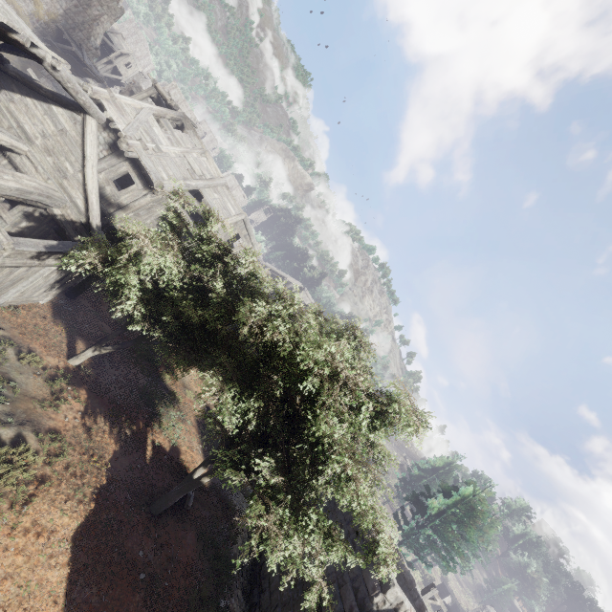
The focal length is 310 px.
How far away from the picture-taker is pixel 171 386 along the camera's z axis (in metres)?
16.4

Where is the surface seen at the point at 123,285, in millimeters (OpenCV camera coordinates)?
(-5567, -628, 9352)

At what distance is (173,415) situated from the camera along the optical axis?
1353 cm

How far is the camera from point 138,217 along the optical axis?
54.9 feet

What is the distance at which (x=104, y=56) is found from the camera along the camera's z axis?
45000mm

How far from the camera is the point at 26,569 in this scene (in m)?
5.98

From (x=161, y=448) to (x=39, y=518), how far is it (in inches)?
196

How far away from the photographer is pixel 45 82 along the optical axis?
2738 cm

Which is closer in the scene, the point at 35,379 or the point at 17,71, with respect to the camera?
the point at 35,379

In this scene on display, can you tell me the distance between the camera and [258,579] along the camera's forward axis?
1127 centimetres

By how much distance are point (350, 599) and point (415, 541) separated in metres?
17.9

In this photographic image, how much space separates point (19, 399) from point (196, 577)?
729 cm

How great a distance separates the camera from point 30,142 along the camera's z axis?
11.3 m

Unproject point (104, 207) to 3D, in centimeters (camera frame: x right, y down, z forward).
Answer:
(-986, -480, 1498)

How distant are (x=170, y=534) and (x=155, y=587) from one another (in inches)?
55.9

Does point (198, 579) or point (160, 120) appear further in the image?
point (160, 120)

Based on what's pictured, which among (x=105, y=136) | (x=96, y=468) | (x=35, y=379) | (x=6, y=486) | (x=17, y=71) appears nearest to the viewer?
(x=6, y=486)

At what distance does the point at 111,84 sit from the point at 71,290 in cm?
5662

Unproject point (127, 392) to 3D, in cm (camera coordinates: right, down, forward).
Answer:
(-711, 345, 1220)

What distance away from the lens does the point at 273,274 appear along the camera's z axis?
1896 inches

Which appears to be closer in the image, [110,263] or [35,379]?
[110,263]

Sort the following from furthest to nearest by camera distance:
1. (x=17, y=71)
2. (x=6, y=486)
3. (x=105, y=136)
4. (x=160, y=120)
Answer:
(x=160, y=120)
(x=105, y=136)
(x=17, y=71)
(x=6, y=486)

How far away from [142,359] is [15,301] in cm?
591
